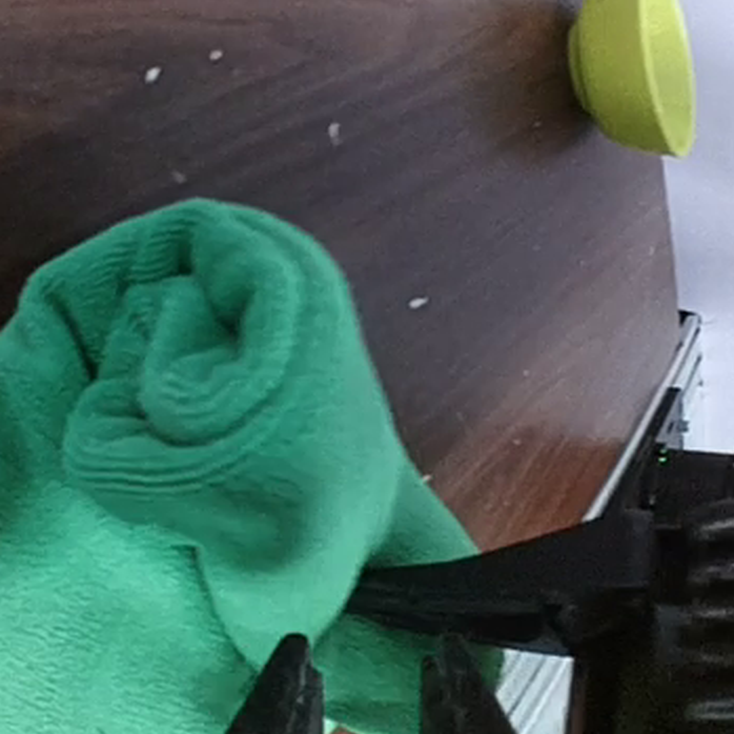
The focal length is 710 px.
Query: what's the side-to-side gap from the fingers to the green towel at (158,482)
Answer in metres.
Result: Roughly 0.033 m to the left.
Query: Looking at this frame, should the TCP go left to align with the lime-green bowl at (629,55)? Yes or no?
Result: no
